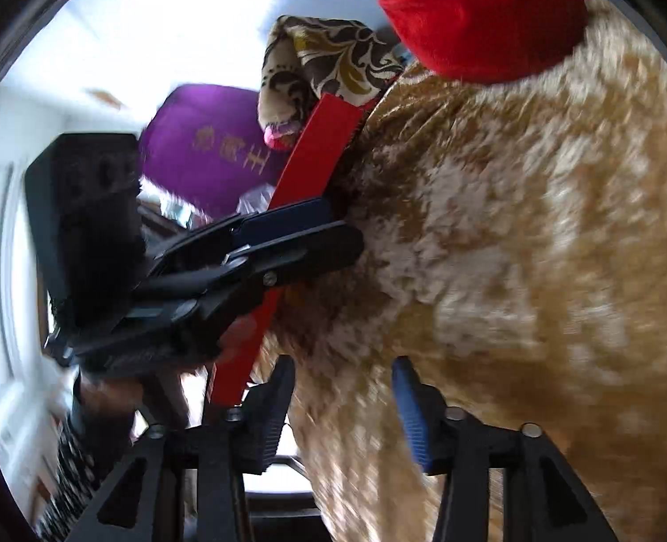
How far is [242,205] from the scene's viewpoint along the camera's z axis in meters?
0.440

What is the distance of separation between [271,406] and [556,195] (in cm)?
13.9

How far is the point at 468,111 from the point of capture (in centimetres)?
14.3

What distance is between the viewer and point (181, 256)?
15.8cm

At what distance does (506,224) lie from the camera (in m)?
0.105

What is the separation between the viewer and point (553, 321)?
2.95 inches

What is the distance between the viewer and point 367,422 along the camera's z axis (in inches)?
5.50

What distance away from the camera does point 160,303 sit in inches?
4.39

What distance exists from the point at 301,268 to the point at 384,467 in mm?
112

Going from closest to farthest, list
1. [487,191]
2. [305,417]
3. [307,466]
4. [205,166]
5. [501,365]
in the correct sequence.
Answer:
[501,365]
[487,191]
[307,466]
[305,417]
[205,166]

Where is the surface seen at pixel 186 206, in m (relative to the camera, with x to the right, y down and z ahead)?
(-0.297, -0.136, 0.488)

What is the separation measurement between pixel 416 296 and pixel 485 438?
9.1 centimetres

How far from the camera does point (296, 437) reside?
20.4 centimetres

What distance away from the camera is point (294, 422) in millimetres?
216

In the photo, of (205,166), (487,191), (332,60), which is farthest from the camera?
(205,166)

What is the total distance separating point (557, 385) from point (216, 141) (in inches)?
20.61

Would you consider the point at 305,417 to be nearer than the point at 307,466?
No

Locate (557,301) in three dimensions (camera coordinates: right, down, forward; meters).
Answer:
(0.083, 0.009, 0.076)

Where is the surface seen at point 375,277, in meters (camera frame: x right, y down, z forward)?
(0.028, 0.004, 0.183)

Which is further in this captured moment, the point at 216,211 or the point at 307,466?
the point at 216,211

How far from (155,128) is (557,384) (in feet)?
1.886

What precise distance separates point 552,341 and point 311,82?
0.336m

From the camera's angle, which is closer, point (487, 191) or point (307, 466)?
point (487, 191)
